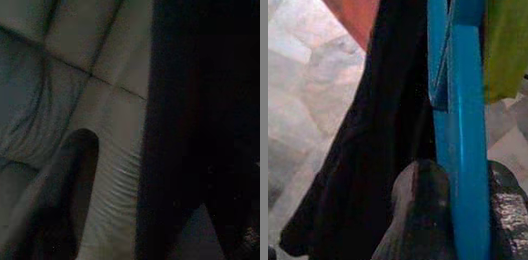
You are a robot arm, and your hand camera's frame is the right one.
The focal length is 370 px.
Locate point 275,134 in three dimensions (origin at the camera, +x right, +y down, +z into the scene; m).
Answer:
(-0.296, 0.011, 0.916)

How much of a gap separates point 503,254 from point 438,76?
71 mm

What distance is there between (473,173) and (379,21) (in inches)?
5.36

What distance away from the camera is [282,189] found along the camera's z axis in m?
0.831

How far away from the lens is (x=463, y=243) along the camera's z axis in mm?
61

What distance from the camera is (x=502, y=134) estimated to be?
39.52 inches

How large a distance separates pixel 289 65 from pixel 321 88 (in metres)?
0.122

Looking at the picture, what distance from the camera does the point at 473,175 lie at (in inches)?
2.57

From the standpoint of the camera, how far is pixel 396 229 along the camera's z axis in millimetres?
63

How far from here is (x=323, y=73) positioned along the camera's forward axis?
1.060 metres

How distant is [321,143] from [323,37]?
0.394 m

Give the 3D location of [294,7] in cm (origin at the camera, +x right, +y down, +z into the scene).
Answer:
(-32.7, -38.9, 121.9)

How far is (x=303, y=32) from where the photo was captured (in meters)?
1.154

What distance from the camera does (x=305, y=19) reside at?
1190mm

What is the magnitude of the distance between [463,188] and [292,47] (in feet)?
3.662

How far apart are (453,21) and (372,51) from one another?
4.45 inches

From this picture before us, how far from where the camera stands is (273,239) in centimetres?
76.1

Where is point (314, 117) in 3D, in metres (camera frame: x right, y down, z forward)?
(-0.214, -0.030, 0.960)
